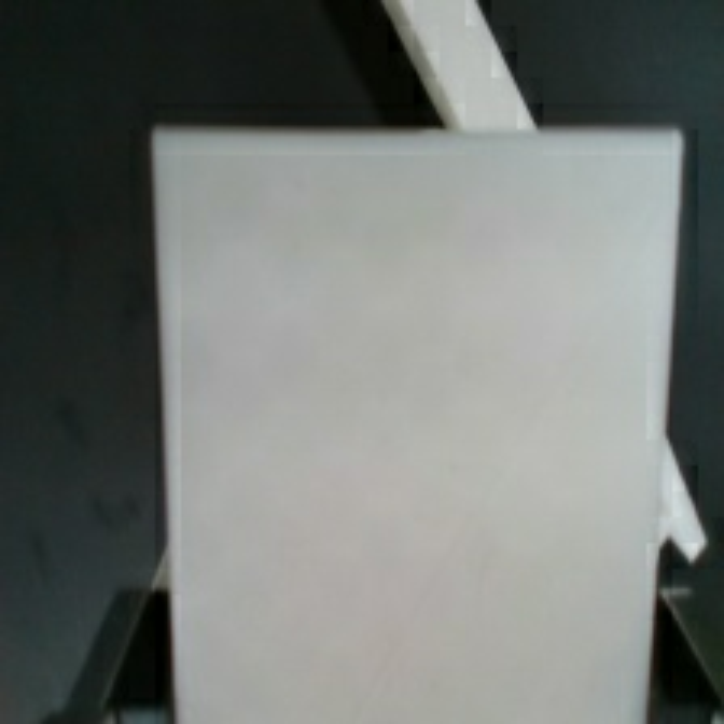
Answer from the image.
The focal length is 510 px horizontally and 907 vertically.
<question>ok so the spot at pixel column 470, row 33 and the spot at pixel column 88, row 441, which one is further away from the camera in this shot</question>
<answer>the spot at pixel column 88, row 441</answer>
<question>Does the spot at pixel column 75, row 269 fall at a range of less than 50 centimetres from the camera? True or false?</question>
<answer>true</answer>
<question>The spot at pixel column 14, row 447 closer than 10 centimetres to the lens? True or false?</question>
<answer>false</answer>
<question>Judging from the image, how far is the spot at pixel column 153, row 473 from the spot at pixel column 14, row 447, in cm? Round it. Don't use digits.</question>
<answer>six centimetres</answer>
